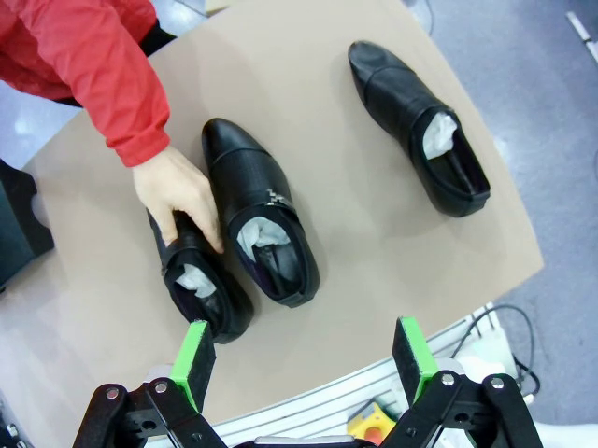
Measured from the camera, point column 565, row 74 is 118.5 centimeters away.
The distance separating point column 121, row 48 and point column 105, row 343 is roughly 47.4 centimeters.
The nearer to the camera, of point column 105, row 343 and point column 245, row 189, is point column 245, row 189.
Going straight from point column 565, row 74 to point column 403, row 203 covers 158.6 centimeters.
